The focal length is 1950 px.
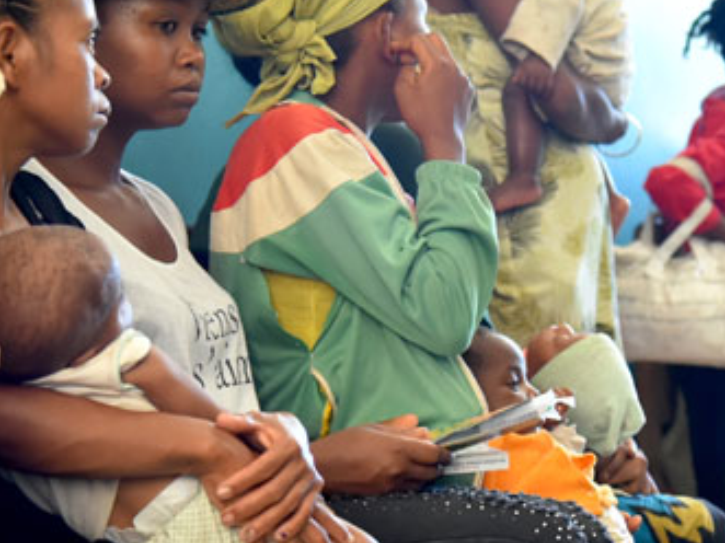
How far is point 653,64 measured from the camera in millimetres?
6729

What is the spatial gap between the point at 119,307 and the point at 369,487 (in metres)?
0.57

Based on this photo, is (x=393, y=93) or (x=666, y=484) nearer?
(x=393, y=93)

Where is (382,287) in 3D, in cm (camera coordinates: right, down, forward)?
(3, 3, 310)

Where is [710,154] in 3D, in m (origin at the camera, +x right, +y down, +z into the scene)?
(0.88, -0.30, 5.04)

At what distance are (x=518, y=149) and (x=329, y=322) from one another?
1365 millimetres

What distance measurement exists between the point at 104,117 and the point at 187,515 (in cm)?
58

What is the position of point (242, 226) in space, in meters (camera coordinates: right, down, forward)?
(-0.20, -0.07, 3.20)

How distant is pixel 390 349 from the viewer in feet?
10.4

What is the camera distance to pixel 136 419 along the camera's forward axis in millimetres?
2445

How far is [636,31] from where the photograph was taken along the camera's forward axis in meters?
6.49

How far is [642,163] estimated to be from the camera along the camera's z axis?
663cm

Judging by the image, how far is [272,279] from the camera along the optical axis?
3.22 m

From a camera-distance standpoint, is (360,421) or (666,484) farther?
(666,484)

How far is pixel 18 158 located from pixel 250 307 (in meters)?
0.70

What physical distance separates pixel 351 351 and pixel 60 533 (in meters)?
0.82

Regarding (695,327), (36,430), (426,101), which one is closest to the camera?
(36,430)

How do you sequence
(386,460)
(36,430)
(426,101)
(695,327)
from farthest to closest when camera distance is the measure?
(695,327), (426,101), (386,460), (36,430)

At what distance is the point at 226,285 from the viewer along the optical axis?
3.24m

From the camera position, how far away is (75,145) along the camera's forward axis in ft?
8.60

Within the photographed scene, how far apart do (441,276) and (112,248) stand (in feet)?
1.78

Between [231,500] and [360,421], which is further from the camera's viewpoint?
[360,421]

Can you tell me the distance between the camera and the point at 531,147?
446 cm
